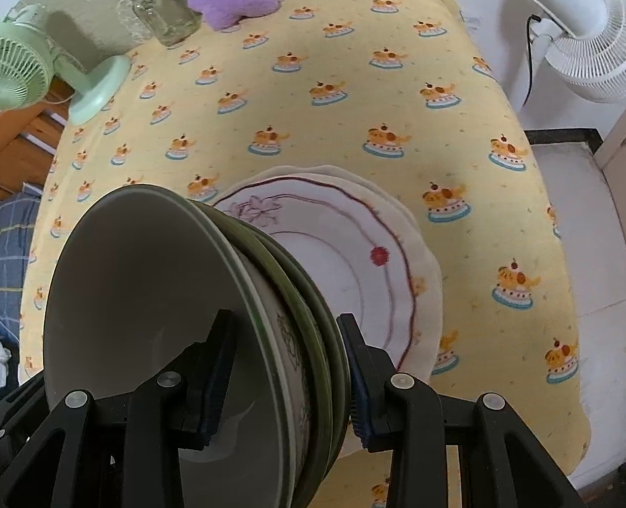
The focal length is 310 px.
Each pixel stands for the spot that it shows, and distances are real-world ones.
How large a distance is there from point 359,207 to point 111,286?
15.0cm

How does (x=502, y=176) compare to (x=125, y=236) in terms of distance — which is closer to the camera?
(x=125, y=236)

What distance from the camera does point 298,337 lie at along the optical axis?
0.086m

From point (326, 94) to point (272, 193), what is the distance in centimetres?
15.2

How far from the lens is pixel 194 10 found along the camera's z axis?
38.8cm

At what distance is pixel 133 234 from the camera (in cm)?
10.5

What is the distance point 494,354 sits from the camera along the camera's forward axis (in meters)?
0.197

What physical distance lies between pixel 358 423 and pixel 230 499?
68 millimetres

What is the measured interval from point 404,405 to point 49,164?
1157mm

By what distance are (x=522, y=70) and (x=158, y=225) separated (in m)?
0.663

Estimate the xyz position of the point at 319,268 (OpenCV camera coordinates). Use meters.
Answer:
(0.005, 0.010, 0.220)

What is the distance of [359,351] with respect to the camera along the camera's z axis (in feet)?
0.310

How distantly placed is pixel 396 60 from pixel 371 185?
0.599 feet

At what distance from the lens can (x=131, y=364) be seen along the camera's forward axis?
124 mm

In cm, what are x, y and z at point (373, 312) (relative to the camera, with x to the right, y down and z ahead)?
(3.8, 3.7, 19.3)

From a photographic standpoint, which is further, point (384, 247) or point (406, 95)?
point (406, 95)

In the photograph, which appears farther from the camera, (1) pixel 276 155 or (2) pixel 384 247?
(1) pixel 276 155

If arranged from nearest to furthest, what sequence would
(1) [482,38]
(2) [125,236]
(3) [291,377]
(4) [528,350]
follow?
(3) [291,377] → (2) [125,236] → (4) [528,350] → (1) [482,38]

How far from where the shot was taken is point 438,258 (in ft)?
0.743

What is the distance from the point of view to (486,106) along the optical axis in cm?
24.7

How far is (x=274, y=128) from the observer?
11.73 inches

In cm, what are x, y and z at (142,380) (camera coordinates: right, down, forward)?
(-8.0, 6.2, 12.5)

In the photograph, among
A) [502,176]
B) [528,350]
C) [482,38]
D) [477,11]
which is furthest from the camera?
[482,38]
